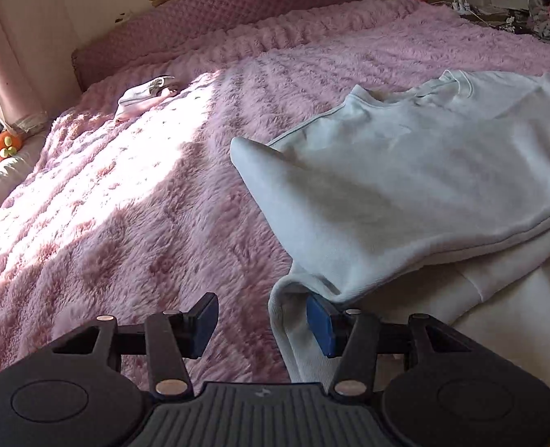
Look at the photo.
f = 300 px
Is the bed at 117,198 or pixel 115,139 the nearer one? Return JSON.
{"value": "bed at 117,198"}
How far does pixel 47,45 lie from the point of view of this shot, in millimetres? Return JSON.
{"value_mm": 1188}
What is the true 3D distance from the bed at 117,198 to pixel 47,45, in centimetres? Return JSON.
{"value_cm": 172.3}
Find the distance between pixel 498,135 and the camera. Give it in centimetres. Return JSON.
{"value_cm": 22.2}
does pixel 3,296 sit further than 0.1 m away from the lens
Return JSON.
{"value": true}
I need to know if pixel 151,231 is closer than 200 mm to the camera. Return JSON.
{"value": false}
